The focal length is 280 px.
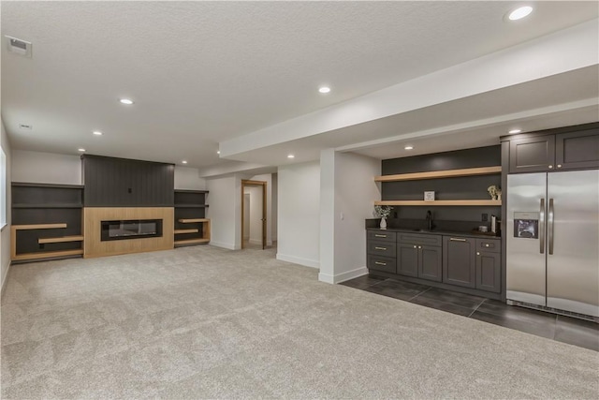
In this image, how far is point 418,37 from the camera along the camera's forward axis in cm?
221

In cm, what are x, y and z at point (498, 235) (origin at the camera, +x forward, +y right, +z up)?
(421, 296, -53)

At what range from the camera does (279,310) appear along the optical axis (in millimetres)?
3586

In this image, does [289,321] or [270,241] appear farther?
[270,241]

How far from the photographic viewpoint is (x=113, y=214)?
25.0 ft

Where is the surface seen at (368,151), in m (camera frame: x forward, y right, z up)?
(5.10, 1.24, 0.88)

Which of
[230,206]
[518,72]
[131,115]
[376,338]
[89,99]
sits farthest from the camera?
[230,206]

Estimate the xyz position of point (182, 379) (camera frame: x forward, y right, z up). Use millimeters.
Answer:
(2164, -891, -1374)

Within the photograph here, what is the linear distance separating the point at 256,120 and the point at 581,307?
15.8 ft

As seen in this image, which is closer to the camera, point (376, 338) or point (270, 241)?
point (376, 338)

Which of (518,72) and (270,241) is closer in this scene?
(518,72)

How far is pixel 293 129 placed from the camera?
432cm

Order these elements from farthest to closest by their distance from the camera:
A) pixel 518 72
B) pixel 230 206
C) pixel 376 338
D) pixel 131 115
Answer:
pixel 230 206
pixel 131 115
pixel 376 338
pixel 518 72

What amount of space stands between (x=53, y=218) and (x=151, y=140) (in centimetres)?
404

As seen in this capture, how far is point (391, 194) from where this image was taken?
19.3 feet

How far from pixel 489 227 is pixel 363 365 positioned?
11.7ft

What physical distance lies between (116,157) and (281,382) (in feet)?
26.0

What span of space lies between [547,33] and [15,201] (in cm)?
979

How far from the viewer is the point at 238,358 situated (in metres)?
2.47

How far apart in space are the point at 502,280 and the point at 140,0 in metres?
5.02

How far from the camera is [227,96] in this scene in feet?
11.1

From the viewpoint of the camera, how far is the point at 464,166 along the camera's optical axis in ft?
16.1

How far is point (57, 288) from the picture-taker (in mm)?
4562
